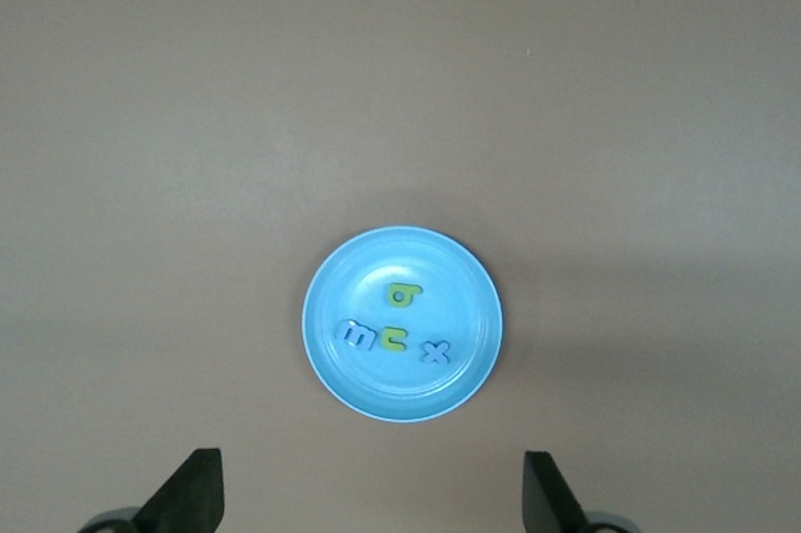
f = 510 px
Prompt: Which way should you move, and how far in each direction, so you point directly at the small green letter at 402,294?
Options: 0.7 centimetres to the right, 2.3 centimetres down | 0.7 centimetres to the right, 2.3 centimetres up
Response: 0.7 centimetres to the right, 2.3 centimetres up

Prompt: How far laterally do the gripper fingers have to travel to be aligned with the blue plate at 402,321?
Response: 0.7 centimetres to the right

Prompt: How far forward until the jaws are level with the blue plate?
Options: 66.6 centimetres | 219.1 centimetres | 120.8 centimetres | 36.7 centimetres
Response: 36.7 centimetres

Prompt: fingertips to the small green letter at 402,294, forward component along the gripper's axis only?
Options: 36.6 centimetres | 76.9 centimetres
Response: 36.6 centimetres

